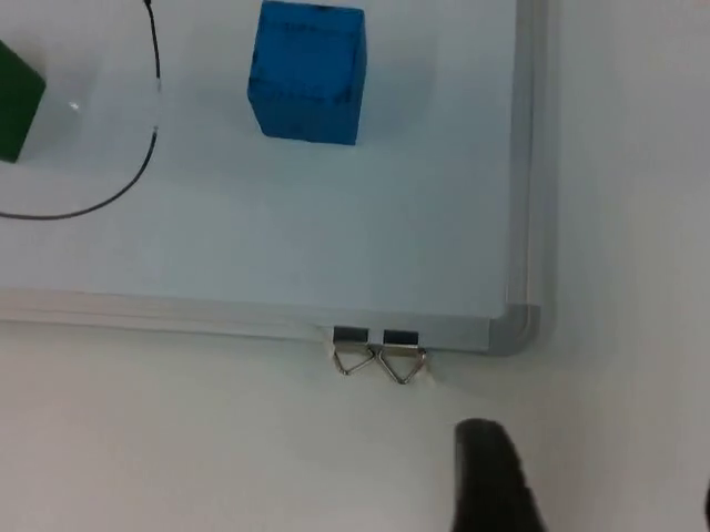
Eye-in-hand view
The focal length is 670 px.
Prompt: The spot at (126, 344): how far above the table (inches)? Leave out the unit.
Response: 0.0

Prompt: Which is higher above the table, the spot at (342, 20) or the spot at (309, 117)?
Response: spot at (342, 20)

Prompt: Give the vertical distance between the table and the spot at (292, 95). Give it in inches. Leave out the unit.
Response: 2.1

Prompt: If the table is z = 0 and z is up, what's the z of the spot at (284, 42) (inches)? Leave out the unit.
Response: 2.2

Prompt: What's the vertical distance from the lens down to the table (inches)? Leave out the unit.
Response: 13.3

